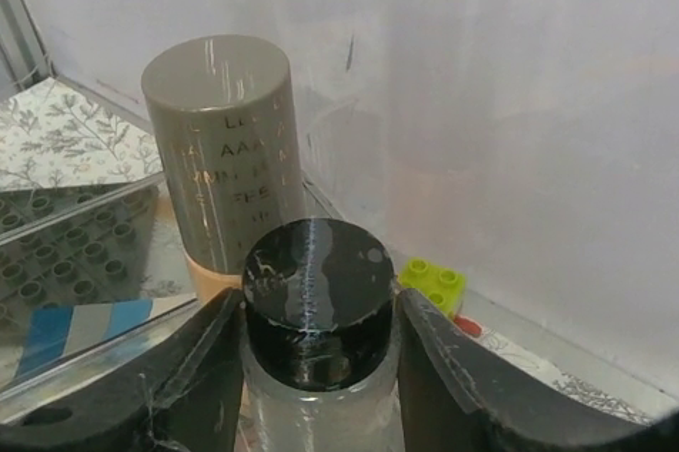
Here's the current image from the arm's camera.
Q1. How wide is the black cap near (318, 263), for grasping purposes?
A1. 27 mm

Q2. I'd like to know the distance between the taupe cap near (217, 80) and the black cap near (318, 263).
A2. 42 mm

